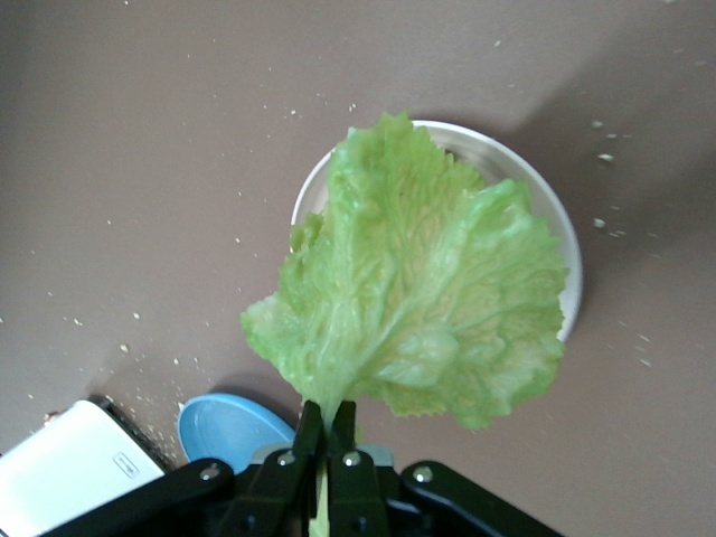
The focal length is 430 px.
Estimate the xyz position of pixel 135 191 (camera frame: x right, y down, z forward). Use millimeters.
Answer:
(-216, -75, 412)

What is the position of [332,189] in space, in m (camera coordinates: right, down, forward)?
(-0.009, -0.025, 0.135)

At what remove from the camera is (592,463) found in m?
0.322

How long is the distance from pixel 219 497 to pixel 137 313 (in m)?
0.447

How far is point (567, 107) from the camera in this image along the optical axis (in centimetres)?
23.9

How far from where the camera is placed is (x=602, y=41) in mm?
221

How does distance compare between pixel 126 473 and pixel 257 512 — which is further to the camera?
pixel 126 473

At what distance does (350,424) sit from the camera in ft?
0.462

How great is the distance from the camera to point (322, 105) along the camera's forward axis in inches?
11.75

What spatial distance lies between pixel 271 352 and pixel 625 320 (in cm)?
23.1

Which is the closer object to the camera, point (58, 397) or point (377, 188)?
point (377, 188)

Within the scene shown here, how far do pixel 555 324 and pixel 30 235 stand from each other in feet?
1.977

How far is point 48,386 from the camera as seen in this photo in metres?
0.678

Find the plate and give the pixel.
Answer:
(550, 217)

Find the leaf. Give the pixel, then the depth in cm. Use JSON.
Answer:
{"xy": [414, 291], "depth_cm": 13.8}

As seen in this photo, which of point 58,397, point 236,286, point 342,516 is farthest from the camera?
point 58,397

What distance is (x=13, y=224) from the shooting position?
0.528m

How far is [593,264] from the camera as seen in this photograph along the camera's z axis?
0.266 meters

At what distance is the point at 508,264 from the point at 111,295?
0.496 m
